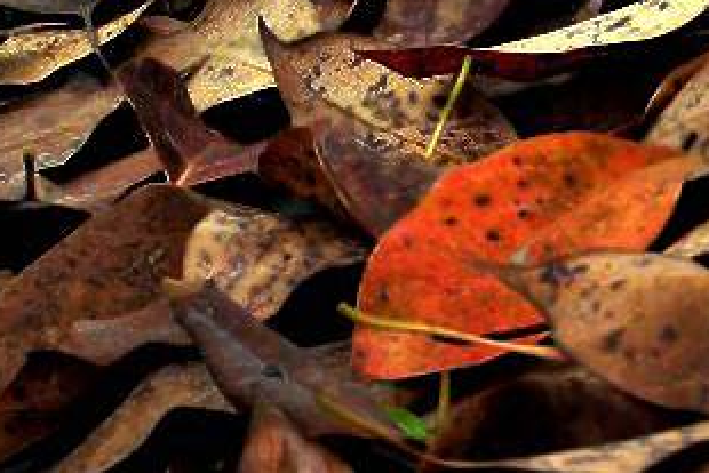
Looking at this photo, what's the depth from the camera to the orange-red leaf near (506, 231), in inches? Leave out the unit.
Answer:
25.2
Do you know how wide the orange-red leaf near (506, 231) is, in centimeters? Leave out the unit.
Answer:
3.8
